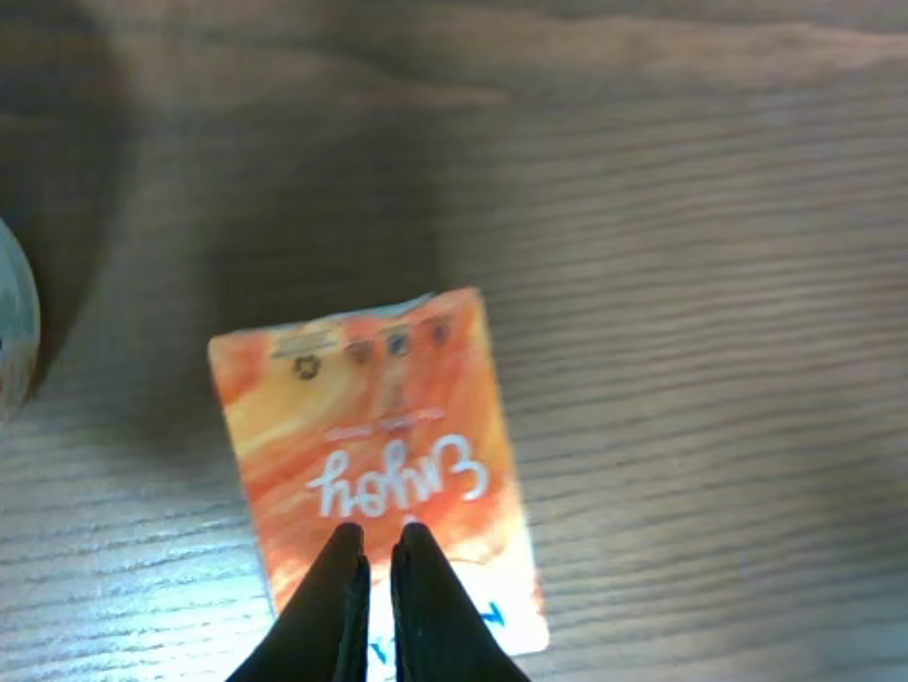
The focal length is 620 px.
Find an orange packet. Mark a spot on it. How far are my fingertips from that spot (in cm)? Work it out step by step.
Where the fingertips would meet: at (370, 557), depth ≈ 9.5 cm
Orange packet: at (376, 470), depth ≈ 10.9 cm
Ahead = object depth - fingertip depth = 10.9 - 9.5 = 1.4 cm
Right of the fingertips ≈ 0.1 cm
Down from the fingertips ≈ -1.0 cm
Straight-line distance = sqrt(ahead^2 + right^2 + down^2) = sqrt(1.4^2 + 0.1^2 + (-1.0)^2) = 1.7 cm
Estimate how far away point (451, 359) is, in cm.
11.3
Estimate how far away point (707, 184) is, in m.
0.149
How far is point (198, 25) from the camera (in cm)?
13.1
